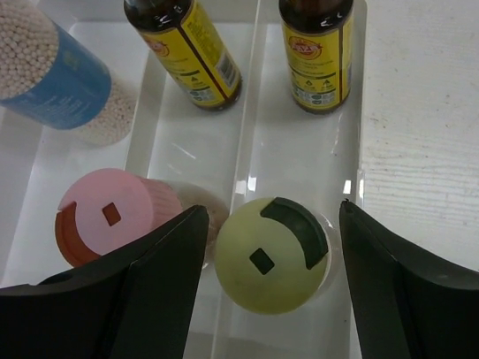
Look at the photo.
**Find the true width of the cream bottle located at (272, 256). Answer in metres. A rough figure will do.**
0.05 metres

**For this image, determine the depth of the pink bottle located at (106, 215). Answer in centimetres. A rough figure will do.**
15 centimetres

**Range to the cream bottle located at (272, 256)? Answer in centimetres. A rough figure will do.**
14 centimetres

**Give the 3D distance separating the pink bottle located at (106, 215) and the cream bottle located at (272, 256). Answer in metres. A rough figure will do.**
0.07 metres

